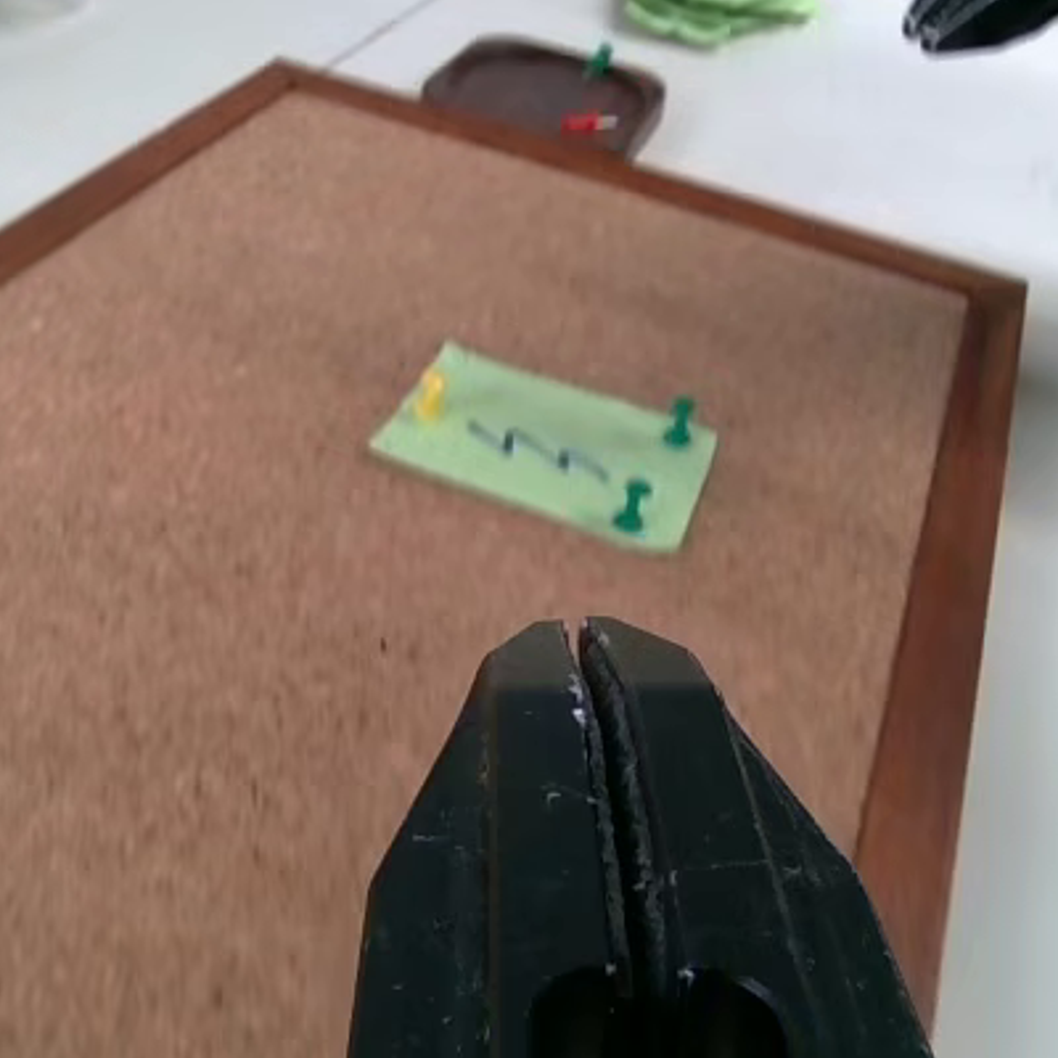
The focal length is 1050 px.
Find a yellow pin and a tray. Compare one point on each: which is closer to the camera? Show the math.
Yellow pin: at (432, 392), depth: about 27.9 cm
Tray: at (551, 93), depth: about 42.5 cm
Compare the depths: 27.9 < 42.5
Closer: yellow pin
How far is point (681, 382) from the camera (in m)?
0.297
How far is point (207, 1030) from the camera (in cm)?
16.7
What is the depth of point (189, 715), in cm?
20.6
